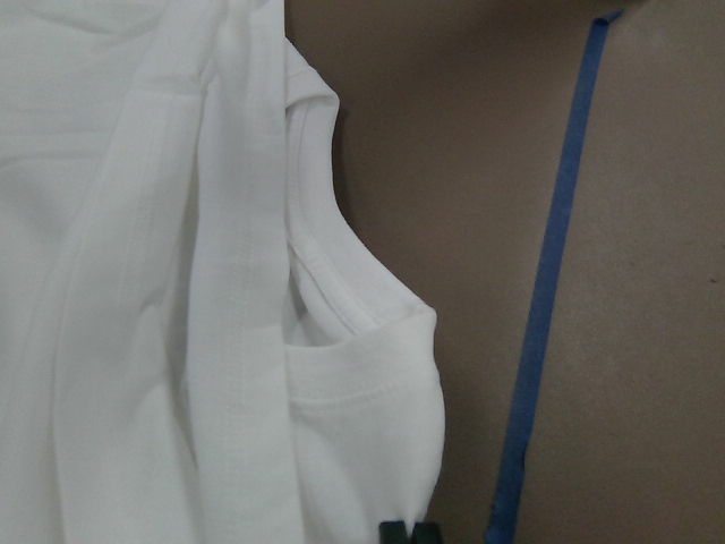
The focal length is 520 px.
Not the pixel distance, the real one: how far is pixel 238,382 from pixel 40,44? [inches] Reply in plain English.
Between pixel 238,382 and pixel 40,44, the distance is 10.0in.
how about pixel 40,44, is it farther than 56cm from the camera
no
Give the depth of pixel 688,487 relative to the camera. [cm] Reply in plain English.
Pixel 688,487 appears at a camera distance of 20.4cm.
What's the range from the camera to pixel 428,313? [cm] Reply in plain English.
In camera coordinates, pixel 428,313 has a depth of 19.5cm.
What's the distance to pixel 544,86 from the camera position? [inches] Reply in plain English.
From the lens, pixel 544,86 is about 11.7in away.
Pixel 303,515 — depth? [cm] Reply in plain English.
Pixel 303,515 lies at roughly 17.3cm from the camera.
